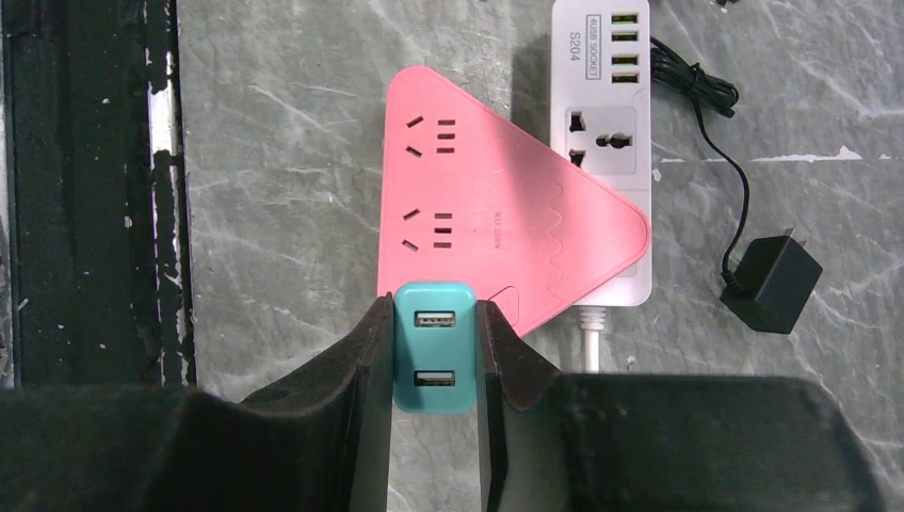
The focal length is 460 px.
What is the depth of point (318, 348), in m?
0.220
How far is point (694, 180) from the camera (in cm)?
28.7
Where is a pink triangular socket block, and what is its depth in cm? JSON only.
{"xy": [501, 214], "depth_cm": 19.8}
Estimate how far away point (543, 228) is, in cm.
19.5
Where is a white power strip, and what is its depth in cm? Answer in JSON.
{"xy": [603, 139], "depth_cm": 23.0}
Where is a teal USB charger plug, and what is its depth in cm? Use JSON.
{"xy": [434, 352], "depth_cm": 14.1}
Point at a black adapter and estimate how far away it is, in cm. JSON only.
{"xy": [773, 283], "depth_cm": 26.5}
